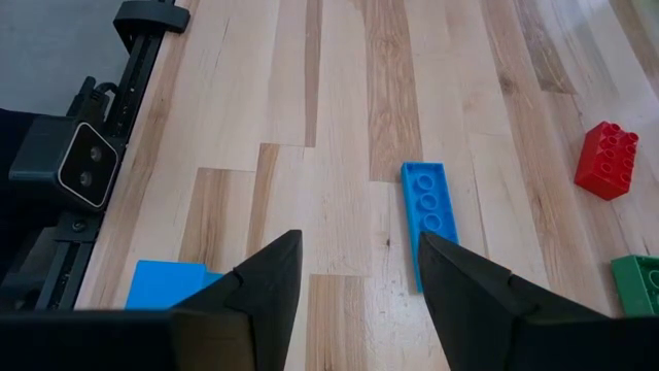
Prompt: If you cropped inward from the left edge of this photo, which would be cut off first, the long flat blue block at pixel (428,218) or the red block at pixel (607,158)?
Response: the long flat blue block

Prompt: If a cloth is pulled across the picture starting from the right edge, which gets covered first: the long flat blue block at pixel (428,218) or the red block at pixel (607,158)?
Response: the red block

